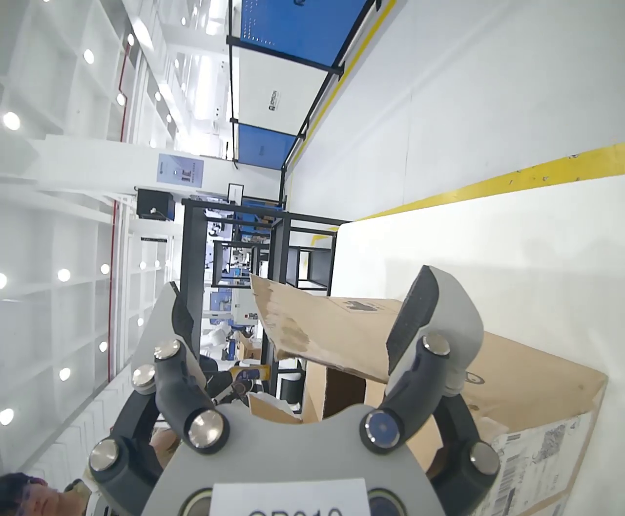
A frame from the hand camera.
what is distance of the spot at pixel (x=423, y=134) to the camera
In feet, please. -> 4.0 ft or so.
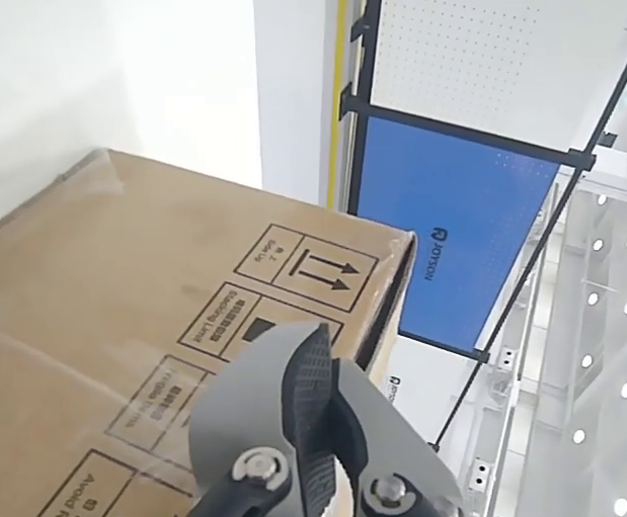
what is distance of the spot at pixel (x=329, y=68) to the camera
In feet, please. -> 7.0 ft or so.
